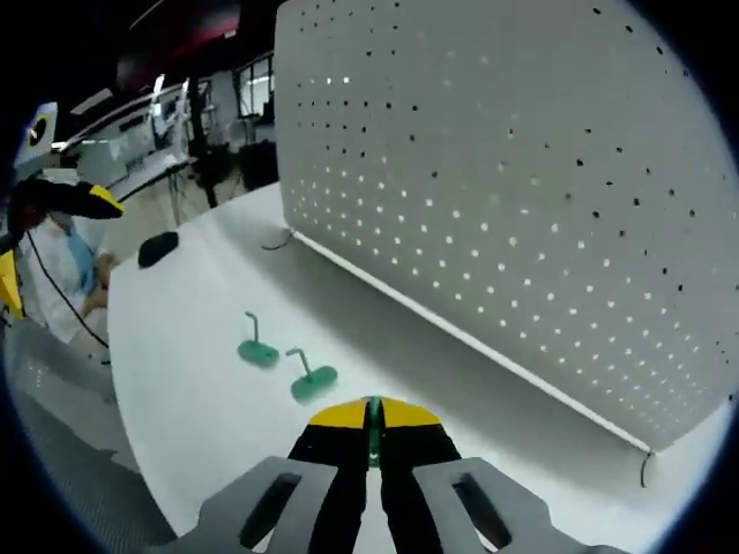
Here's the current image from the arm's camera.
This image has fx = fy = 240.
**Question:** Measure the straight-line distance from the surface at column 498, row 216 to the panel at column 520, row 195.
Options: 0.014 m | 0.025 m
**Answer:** 0.025 m

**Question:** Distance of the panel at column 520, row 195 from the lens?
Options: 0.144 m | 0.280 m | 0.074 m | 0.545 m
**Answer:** 0.144 m

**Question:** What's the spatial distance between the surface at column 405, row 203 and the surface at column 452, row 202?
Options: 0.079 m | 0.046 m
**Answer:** 0.046 m

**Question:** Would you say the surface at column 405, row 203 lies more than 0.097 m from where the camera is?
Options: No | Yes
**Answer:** Yes

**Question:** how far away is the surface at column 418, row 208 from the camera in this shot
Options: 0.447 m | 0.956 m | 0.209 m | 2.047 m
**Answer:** 0.209 m

